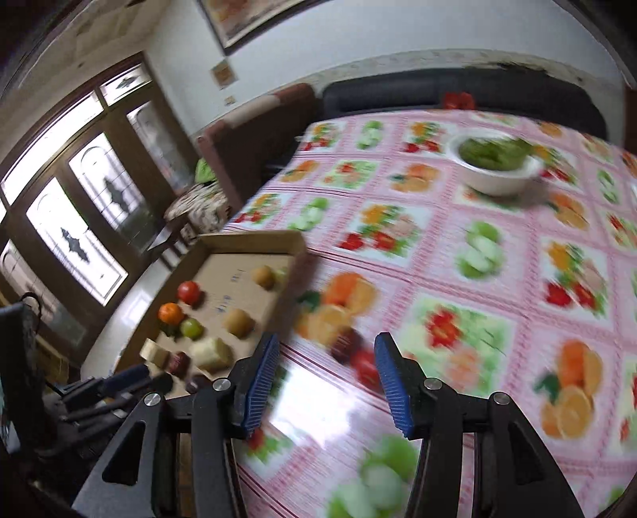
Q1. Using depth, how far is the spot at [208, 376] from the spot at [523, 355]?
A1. A straight line from the spot at [208, 376] to the spot at [523, 355] would be 29.9 cm long.

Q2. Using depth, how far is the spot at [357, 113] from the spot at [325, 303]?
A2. A straight line from the spot at [357, 113] to the spot at [325, 303] would be 148.6 cm long.

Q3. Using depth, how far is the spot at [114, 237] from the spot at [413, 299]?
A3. A straight line from the spot at [114, 237] to the spot at [413, 299] would be 321.7 cm long.

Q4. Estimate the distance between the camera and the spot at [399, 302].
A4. The z-distance from the camera to the spot at [399, 302] is 22.4 cm.

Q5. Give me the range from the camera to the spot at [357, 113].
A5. The camera sees the spot at [357, 113] at a depth of 129.6 cm.

